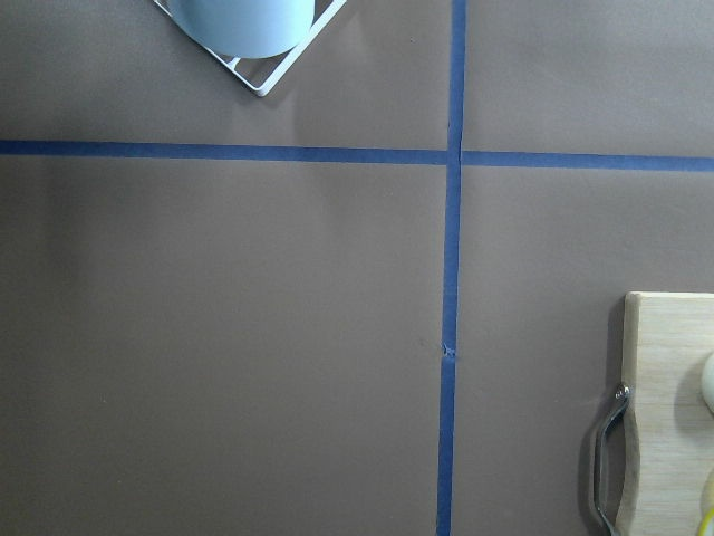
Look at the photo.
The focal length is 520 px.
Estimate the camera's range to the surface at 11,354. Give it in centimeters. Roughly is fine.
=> approximately 35 cm
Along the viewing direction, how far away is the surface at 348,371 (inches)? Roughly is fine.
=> approximately 14 in
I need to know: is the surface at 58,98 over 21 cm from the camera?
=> yes
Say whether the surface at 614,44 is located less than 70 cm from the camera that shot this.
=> yes
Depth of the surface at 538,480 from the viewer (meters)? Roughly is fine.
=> approximately 0.36 m
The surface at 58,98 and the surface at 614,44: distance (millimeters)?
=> approximately 378 mm
